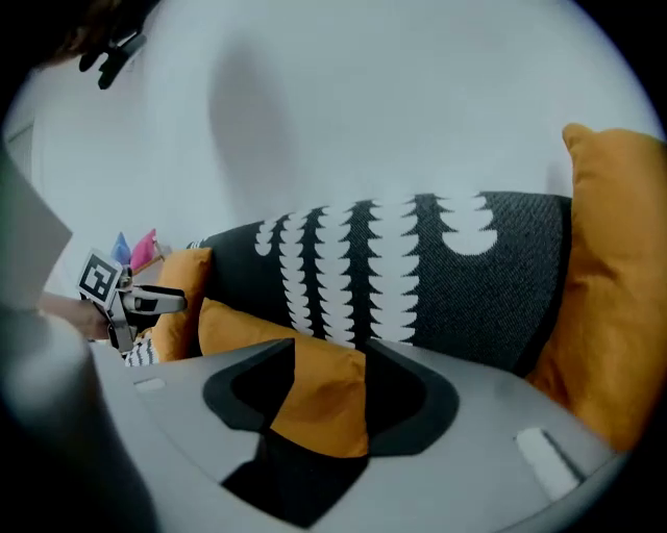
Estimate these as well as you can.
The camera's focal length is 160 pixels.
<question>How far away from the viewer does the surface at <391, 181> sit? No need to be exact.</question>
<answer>roughly 7 in</answer>
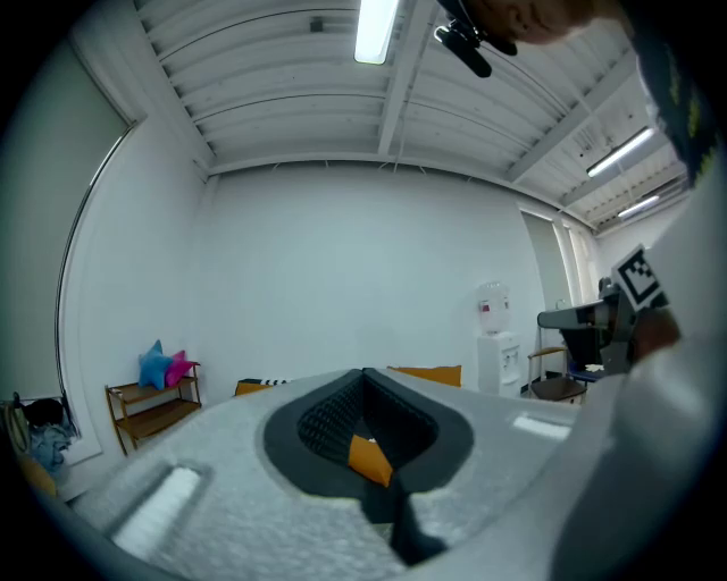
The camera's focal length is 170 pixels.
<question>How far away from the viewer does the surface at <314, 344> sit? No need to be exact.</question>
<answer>roughly 50 in</answer>
